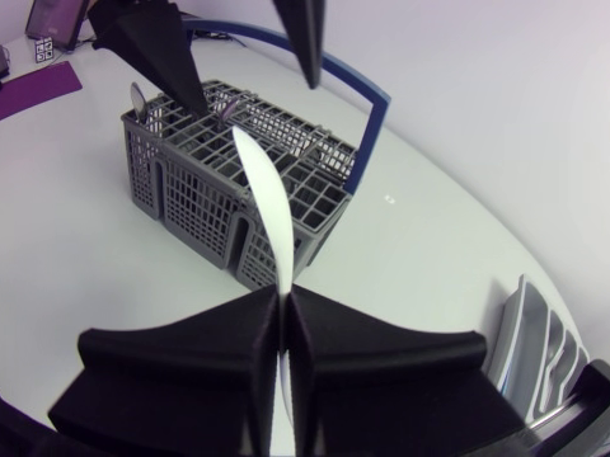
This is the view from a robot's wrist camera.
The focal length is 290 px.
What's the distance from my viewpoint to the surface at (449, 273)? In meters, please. 0.41
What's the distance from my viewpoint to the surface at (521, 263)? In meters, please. 0.52
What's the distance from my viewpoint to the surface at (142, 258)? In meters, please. 0.27
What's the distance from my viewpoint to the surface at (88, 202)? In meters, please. 0.28
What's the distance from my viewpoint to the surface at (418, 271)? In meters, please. 0.39
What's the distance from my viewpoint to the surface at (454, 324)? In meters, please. 0.35
